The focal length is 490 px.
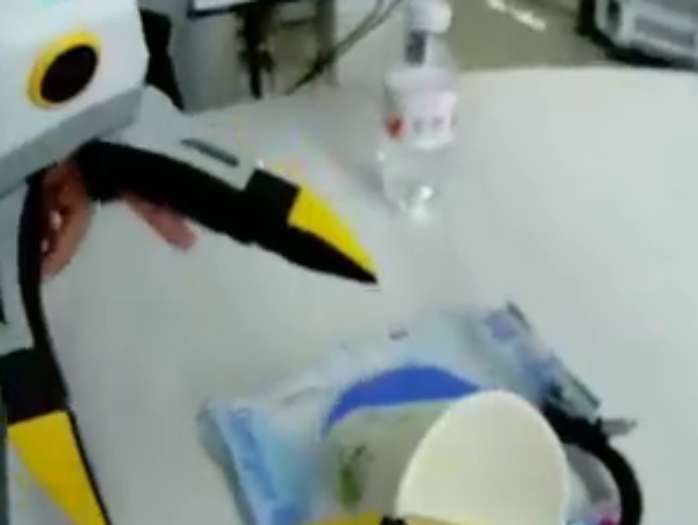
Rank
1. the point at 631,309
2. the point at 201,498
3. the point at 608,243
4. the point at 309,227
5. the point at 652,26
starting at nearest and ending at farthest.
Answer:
the point at 309,227
the point at 201,498
the point at 631,309
the point at 608,243
the point at 652,26

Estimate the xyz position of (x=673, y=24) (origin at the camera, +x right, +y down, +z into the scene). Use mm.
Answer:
(1561, -1220, 1853)

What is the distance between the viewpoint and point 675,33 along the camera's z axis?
6.162 feet

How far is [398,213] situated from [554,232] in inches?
5.45

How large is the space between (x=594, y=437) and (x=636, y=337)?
121mm

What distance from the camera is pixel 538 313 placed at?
1.129 ft

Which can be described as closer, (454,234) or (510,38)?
(454,234)

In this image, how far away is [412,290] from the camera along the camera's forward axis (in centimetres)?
36.1

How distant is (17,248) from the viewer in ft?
0.453

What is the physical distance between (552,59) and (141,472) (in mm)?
3008

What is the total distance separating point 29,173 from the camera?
14.5 cm

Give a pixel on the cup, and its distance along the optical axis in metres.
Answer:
(486,477), 0.134 metres

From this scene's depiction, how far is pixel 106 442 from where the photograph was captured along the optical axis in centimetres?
27.4

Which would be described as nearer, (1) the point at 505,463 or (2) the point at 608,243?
(1) the point at 505,463

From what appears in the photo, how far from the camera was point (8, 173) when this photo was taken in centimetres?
13.5

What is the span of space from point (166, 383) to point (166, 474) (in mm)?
64

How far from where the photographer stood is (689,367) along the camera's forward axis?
0.304 metres

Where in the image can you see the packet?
(257, 442)

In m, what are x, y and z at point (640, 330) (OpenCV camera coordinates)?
(0.223, 0.049, 0.330)
